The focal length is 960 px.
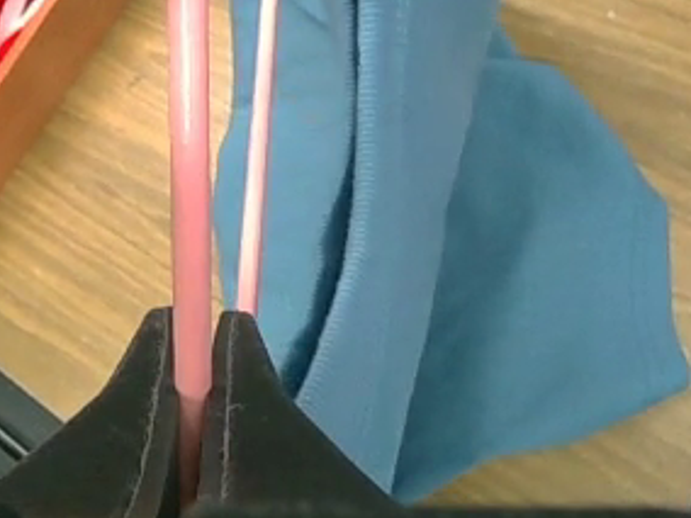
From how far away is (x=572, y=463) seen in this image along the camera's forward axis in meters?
0.402

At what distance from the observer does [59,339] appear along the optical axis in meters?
0.473

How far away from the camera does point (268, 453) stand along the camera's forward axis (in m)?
0.091

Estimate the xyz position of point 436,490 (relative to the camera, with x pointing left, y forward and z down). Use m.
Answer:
(-0.037, 0.406, 0.095)

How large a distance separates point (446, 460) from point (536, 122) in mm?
142

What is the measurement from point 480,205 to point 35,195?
0.238m

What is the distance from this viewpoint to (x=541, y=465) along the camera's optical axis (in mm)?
405

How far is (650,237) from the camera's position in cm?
40.5

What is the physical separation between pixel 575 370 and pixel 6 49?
31.3 cm

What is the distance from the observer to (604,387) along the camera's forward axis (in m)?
0.397

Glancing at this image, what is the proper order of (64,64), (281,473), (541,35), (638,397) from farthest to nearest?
(64,64)
(541,35)
(638,397)
(281,473)

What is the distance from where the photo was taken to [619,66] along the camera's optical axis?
423mm

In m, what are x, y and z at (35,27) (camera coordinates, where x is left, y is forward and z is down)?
(0.152, 0.449, -0.113)

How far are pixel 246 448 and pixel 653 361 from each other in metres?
0.332

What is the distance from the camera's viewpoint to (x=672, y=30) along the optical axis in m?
0.420

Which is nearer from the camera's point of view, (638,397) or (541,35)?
(638,397)

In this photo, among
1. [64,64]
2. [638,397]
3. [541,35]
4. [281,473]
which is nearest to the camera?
[281,473]

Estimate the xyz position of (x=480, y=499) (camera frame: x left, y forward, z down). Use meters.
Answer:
(-0.055, 0.409, 0.099)

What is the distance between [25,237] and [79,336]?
64mm

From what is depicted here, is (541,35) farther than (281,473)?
Yes

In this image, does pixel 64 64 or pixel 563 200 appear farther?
pixel 64 64

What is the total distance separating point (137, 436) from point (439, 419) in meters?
0.315

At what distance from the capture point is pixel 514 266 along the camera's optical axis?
398 mm
